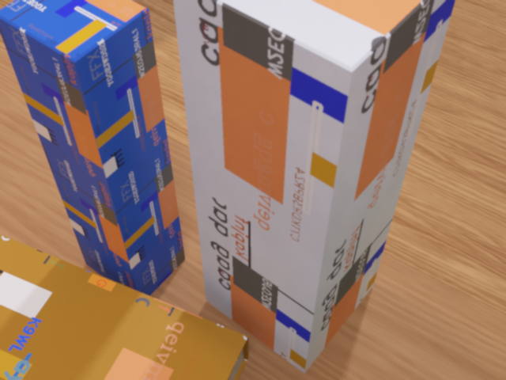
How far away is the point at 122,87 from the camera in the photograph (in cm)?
26.9

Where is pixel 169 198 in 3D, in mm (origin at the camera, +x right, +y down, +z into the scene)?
(-43, 4, 347)

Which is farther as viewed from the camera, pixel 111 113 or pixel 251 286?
pixel 251 286

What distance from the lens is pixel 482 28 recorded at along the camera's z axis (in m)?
1.818

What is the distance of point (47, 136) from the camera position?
303 mm

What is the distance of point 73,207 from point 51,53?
11.6cm

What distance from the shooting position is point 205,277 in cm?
36.1

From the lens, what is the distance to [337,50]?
0.193 metres

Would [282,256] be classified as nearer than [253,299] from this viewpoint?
Yes

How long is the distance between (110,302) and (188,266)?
6.0 centimetres

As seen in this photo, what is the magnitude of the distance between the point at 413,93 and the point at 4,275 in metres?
0.241

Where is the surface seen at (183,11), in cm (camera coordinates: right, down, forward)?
(-2.3, -5.9, 22.2)

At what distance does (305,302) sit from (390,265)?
115 millimetres

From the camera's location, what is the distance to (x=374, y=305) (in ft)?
1.257

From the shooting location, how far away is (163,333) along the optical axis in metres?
0.343

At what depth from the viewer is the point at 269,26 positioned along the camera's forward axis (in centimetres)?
20.0

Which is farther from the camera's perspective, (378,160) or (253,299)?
(253,299)
